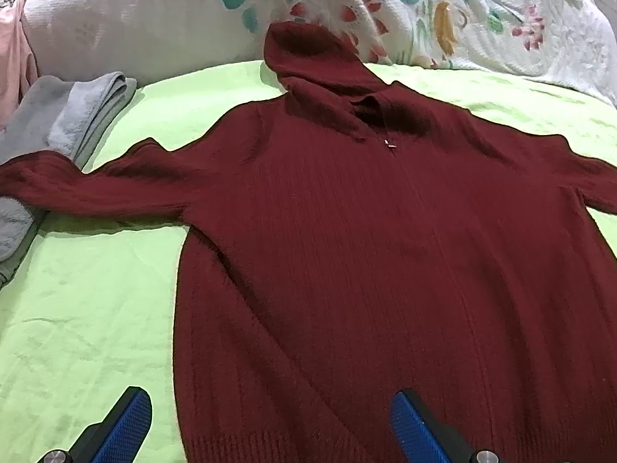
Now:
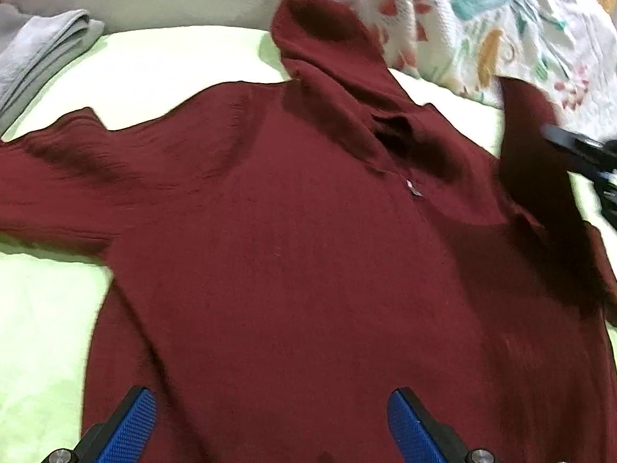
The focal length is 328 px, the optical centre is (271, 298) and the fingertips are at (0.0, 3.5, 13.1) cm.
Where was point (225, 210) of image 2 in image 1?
[258, 182]
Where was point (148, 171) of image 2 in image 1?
[202, 168]
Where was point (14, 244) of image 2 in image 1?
[115, 227]
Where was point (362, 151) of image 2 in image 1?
[347, 129]
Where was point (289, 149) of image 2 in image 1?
[295, 139]
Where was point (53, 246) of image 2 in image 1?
[146, 221]
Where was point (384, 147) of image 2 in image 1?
[363, 122]
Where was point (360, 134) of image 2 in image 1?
[344, 118]
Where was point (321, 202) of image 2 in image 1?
[321, 166]
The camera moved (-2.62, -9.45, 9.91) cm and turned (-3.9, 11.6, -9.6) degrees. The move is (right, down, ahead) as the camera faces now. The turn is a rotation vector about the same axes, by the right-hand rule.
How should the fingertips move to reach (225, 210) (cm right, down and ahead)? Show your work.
Match in image 1: (258, 182)
Lens distortion: too large to triangulate
Depth by eye ≈ 22.6 cm
Right of the camera ≈ -3.3 cm
Down from the camera ≈ -6.3 cm
Offset = (right, down, depth) - fingertips = (-3.3, -6.3, 22.6) - (0.0, 3.5, 13.1) = (-3.3, -9.8, 9.5) cm
Between the fingers? no
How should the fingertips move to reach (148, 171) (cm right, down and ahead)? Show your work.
Match in image 1: (202, 168)
Lens distortion: large, but it mostly cancels out here
Without the rotation = (202, 168) rotated by (3.9, -11.6, 9.6) degrees = (153, 116)
Shift in y = 116 - 171 = -55 px
Pixels from centre = 116 - 298 = -182 px
Depth = (focal length * move down - pixels from centre * move ahead) / shift = (328 * (-9.45) - (-182) * 9.91) / (-55) = (-3099.6 - (-1803.62)) / (-55) = -1295.98 / (-55) = 23.6 cm
Right of the camera ≈ -9.9 cm
Down from the camera ≈ -10.2 cm
Offset = (right, down, depth) - fingertips = (-9.9, -10.2, 23.6) - (0.0, 3.5, 13.1) = (-9.9, -13.7, 10.5) cm
Between the fingers? no
